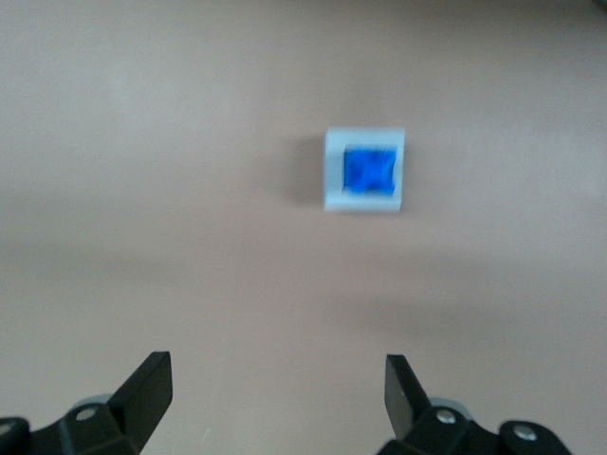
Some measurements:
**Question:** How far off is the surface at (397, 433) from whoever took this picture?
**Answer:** ~0.12 m

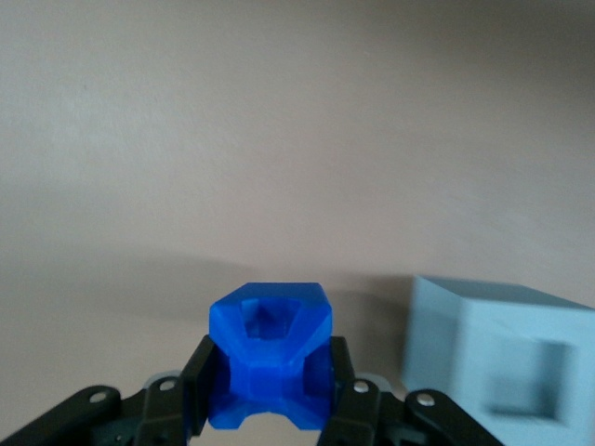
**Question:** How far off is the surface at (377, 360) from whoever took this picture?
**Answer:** ~0.29 m

